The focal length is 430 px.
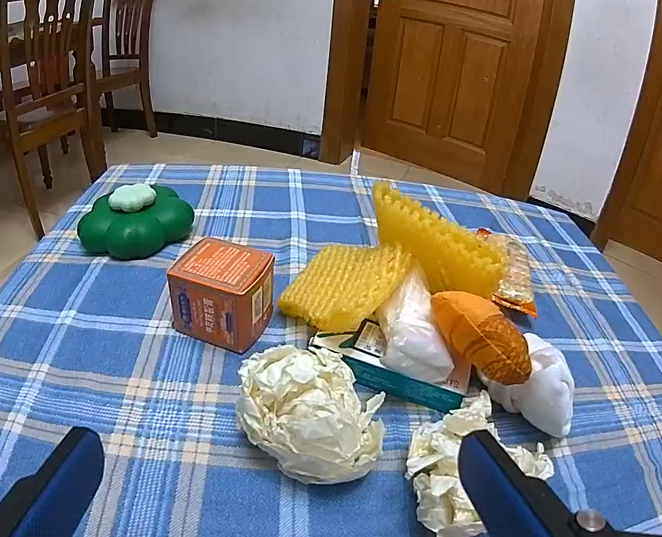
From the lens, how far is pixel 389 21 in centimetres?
186.1

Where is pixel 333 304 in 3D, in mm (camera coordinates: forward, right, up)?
(225, 1, -19)

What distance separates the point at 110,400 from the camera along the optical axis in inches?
7.74

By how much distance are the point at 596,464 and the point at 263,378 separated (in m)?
0.202

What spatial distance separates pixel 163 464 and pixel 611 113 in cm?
192.9

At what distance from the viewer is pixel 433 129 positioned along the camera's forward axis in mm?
2038

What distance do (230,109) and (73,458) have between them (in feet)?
7.256

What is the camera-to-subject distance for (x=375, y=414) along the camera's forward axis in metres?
0.215

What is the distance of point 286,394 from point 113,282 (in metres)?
0.178

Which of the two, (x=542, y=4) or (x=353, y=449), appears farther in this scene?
(x=542, y=4)

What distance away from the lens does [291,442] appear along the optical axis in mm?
160

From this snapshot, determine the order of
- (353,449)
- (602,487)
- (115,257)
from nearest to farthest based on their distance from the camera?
(353,449)
(602,487)
(115,257)

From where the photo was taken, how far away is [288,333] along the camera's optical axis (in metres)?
0.256

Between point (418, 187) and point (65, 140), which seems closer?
point (418, 187)

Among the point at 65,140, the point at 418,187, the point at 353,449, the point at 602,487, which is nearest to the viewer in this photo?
the point at 353,449

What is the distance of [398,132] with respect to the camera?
212.6cm

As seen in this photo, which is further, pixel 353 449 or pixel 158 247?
pixel 158 247

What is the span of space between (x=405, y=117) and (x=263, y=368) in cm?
212.0

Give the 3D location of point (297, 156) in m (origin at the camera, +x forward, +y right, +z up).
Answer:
(2.061, -0.156, 0.558)

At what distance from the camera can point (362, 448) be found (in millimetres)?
165

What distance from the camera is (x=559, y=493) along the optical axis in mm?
179

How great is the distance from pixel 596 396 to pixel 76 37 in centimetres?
162.7

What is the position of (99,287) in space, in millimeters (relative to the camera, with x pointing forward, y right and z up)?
(269, -164, -11)
